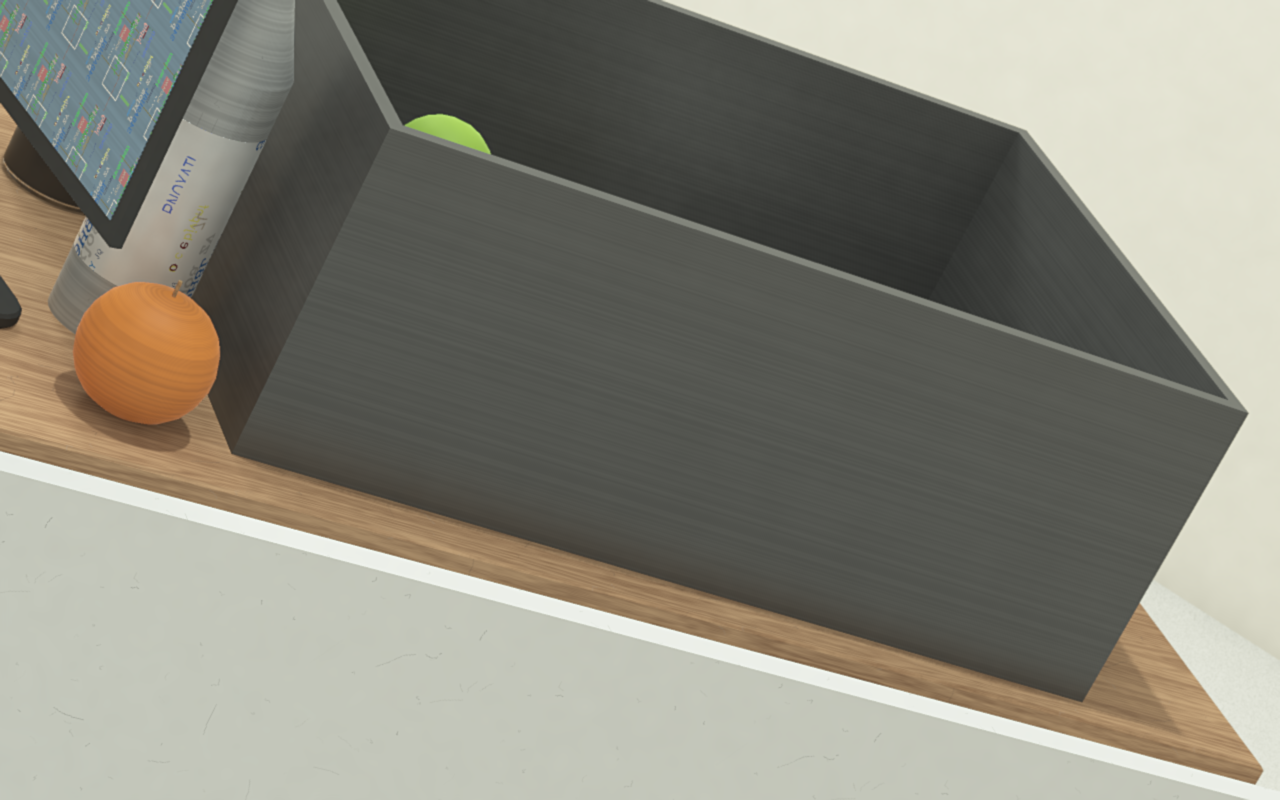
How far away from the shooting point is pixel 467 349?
2.666 meters

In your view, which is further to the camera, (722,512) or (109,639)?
(722,512)

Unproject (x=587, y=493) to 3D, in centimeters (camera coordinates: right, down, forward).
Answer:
(-3.1, 5.5, 273.8)

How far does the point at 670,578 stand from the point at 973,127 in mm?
514

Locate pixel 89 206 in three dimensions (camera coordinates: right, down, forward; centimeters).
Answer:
(-29.5, -10.4, 247.2)

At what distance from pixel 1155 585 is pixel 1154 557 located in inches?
121.58

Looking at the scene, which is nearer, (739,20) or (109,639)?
(109,639)

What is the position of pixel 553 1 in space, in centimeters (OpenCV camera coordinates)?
(-5.6, -26.0, 301.4)

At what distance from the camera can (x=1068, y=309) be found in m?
3.043

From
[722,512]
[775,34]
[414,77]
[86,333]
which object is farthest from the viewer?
[775,34]

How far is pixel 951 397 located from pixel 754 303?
150 mm

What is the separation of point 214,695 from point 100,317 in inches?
14.11

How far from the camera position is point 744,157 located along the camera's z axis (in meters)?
3.112

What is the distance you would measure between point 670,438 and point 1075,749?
1.159 feet

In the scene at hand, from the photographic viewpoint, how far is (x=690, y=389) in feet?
8.930

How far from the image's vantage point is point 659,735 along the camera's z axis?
2.413 metres

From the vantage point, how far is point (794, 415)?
2751mm

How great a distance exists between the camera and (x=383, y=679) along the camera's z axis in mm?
2340

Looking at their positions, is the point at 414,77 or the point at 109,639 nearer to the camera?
the point at 109,639

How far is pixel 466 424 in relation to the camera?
2.691 metres

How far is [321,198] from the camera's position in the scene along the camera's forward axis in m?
2.642

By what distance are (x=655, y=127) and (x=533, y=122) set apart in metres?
0.085

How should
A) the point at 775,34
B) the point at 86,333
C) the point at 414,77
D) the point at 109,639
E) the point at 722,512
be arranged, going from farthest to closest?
1. the point at 775,34
2. the point at 414,77
3. the point at 722,512
4. the point at 86,333
5. the point at 109,639
